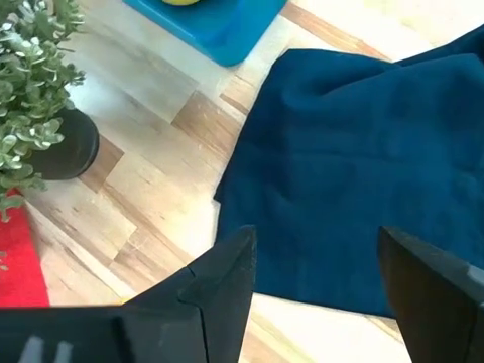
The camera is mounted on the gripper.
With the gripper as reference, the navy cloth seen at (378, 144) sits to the right.
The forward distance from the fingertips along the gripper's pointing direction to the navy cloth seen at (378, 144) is 15.1 cm.
